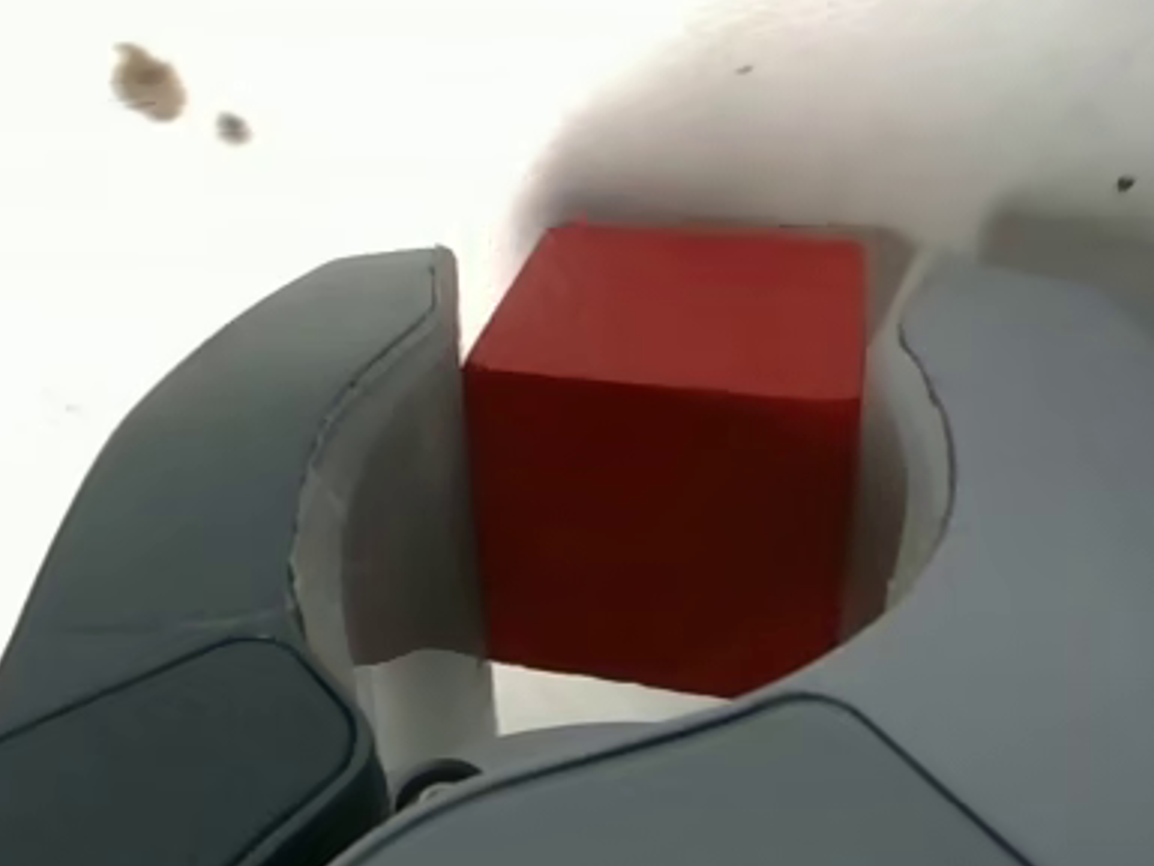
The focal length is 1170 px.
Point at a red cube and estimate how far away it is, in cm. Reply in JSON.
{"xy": [693, 537], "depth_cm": 12.2}
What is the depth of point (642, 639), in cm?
12.8
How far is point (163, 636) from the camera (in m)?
0.081
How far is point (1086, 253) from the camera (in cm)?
14.5
